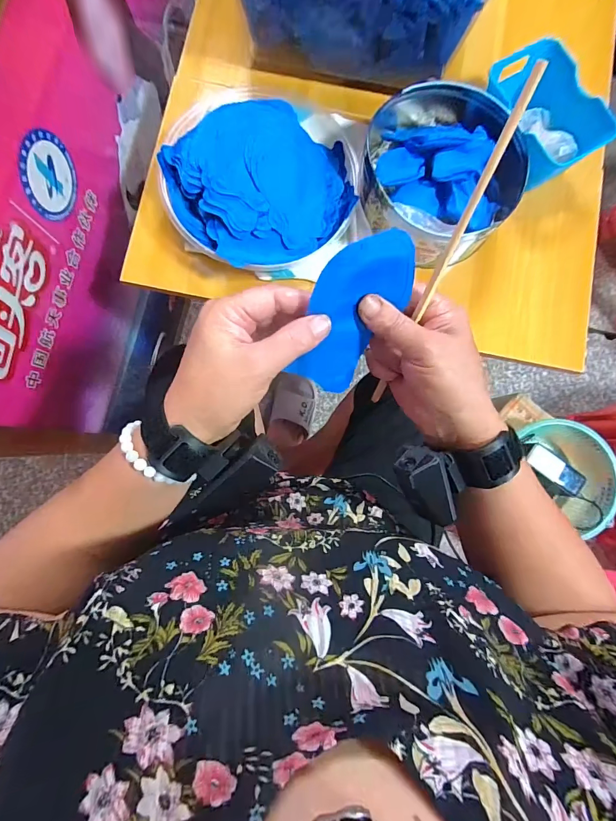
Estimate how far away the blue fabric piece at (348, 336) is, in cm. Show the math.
Edge pixels: (399, 229), (320, 388)
Actual size ≈ 12.5 cm
Size in pixels = √((399 - 320)² + (388 - 229)²) = 178 px
Focal length ≈ 360 px
Distance = focal length · actual size / size in pixels = 360 · 12.5 / 178 = 25.3 cm
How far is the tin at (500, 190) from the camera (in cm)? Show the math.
Edge pixels: (434, 80), (434, 266)
Actual size ≈ 23.4 cm
Size in pixels = 266 - 80 = 186 px
Distance = focal length · actual size / size in pixels = 360 · 23.4 / 186 = 45.3 cm
